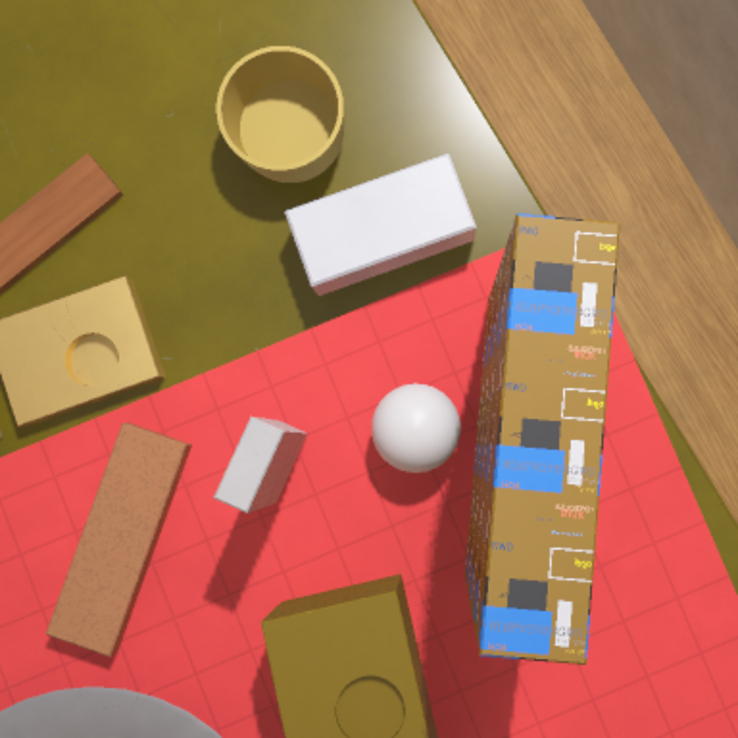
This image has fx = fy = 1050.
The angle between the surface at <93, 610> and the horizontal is 0 deg.
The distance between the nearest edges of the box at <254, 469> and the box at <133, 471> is 3.4 centimeters.
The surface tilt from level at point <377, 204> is 0 deg.
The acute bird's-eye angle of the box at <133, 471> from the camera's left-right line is 71 deg.
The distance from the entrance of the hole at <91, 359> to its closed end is 0.8 centimeters.
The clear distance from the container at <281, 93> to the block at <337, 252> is 1.7 centimeters.
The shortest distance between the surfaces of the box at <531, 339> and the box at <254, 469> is 8.4 centimeters.
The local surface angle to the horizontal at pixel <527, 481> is 0 deg.
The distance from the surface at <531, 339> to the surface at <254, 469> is 16.3 centimeters.
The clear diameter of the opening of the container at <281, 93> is 5.6 centimeters.
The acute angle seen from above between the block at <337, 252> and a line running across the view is 20 deg.
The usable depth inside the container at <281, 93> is 3.3 centimeters.
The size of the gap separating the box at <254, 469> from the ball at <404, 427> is 3.3 centimeters.
